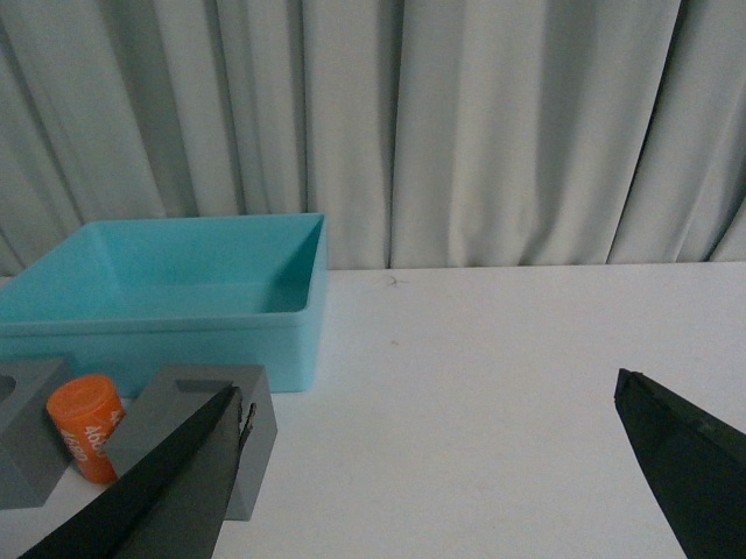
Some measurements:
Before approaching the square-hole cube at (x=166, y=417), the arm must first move 16.2 centimeters to the left and 18.6 centimeters down.
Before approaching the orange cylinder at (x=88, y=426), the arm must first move 22.9 centimeters to the left and 20.2 centimeters down.
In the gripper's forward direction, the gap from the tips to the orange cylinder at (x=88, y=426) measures 17.5 centimeters.
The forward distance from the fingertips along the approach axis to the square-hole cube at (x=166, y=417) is 17.0 centimeters.
